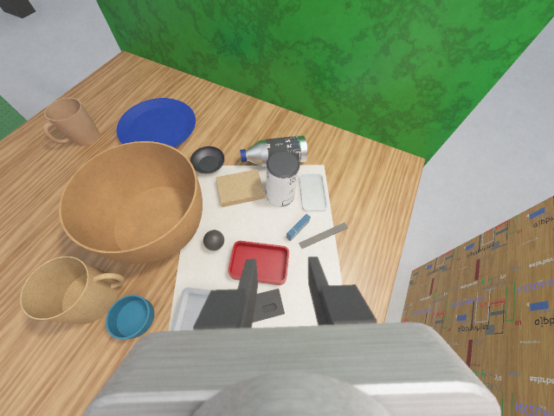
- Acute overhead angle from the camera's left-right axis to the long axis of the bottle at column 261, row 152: 10°
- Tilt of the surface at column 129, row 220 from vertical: 90°
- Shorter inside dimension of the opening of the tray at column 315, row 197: 5.3 centimetres
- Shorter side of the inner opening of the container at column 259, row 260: 6.7 centimetres
